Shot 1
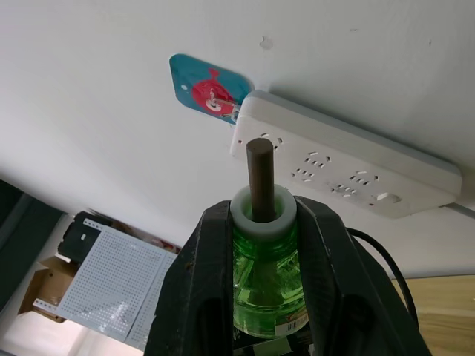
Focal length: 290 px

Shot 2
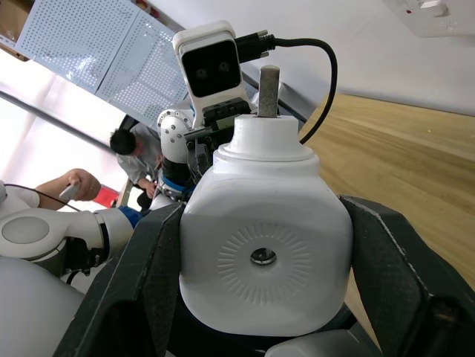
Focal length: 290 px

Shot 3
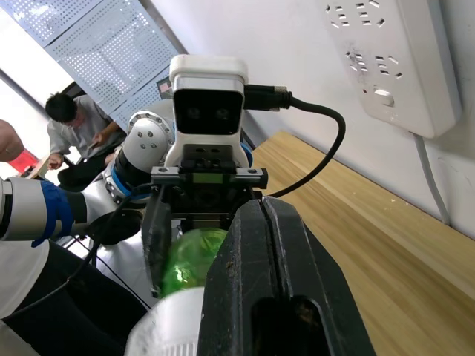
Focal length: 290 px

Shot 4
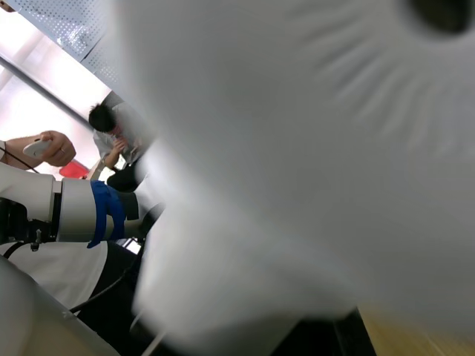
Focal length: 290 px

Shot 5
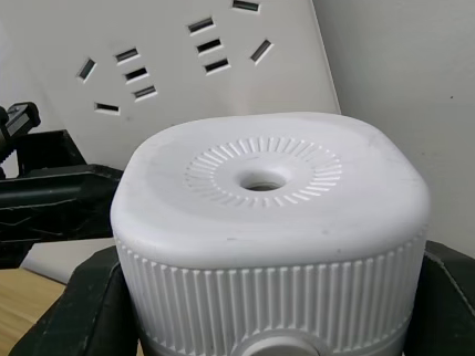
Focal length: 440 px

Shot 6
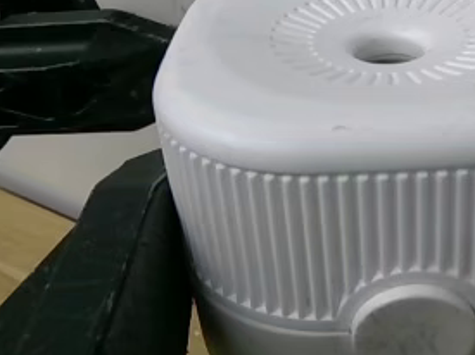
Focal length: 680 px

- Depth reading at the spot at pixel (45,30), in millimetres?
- The distance between the camera and the spot at pixel (45,30) comes out to 139 mm.
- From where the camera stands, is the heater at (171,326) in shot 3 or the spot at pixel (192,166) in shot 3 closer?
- Of the heater at (171,326) in shot 3 and the spot at pixel (192,166) in shot 3, the shallower in depth is the heater at (171,326) in shot 3.
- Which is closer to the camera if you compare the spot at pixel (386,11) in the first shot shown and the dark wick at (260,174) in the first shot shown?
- The nearer to the camera, of the spot at pixel (386,11) in the first shot shown and the dark wick at (260,174) in the first shot shown, is the dark wick at (260,174) in the first shot shown.
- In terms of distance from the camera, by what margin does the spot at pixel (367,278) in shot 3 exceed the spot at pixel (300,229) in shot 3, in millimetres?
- The additional distance from the camera to the spot at pixel (367,278) in shot 3, beyond the spot at pixel (300,229) in shot 3, is 272 mm.
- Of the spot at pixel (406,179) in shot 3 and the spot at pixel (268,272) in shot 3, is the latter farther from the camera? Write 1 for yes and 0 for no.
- 0
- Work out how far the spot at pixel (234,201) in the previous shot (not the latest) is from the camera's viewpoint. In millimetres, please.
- Seen from the camera, the spot at pixel (234,201) in the previous shot (not the latest) lies at a depth of 74 mm.
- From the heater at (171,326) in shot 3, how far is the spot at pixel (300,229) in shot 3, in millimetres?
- distance from the heater at (171,326) in shot 3 to the spot at pixel (300,229) in shot 3 is roughly 55 mm
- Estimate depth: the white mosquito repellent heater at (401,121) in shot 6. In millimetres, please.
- By my estimate, the white mosquito repellent heater at (401,121) in shot 6 is 63 mm from the camera.
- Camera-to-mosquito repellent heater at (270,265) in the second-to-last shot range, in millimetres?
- The image puts the mosquito repellent heater at (270,265) in the second-to-last shot at a depth of 62 mm.
